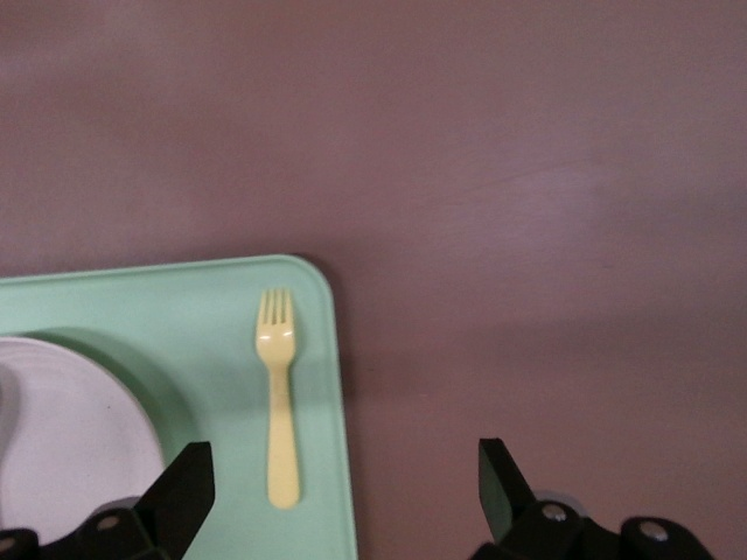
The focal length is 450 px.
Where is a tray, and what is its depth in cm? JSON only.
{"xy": [169, 327], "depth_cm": 31.2}
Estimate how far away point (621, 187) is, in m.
0.299
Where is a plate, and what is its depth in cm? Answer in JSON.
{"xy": [78, 442], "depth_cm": 32.1}
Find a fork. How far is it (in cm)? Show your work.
Position in the image: (276, 335)
Edge pixels: (273, 289), (280, 508)
Apparent size = √((280 - 273)² + (508 - 289)²) = 219 px
Physical size ≈ 15.7 cm
Distance from the camera = focal length · physical size / apparent size = 450 · 15.7 / 219 = 32.3 cm
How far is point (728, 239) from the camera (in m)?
0.302
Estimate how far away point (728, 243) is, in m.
0.302
